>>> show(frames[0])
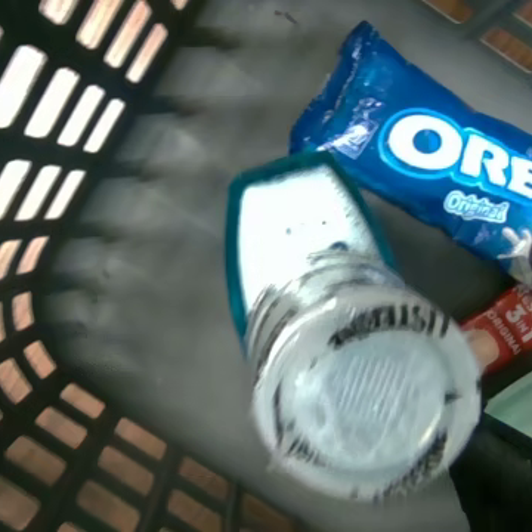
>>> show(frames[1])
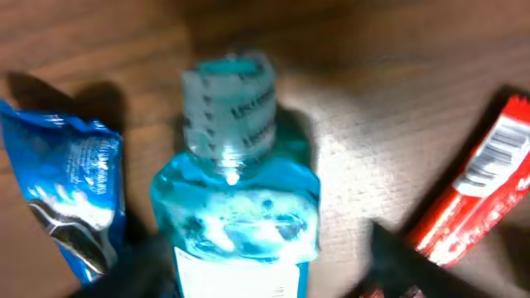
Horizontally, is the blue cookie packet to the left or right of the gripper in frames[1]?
Left.
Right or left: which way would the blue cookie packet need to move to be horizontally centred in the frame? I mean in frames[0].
Left.
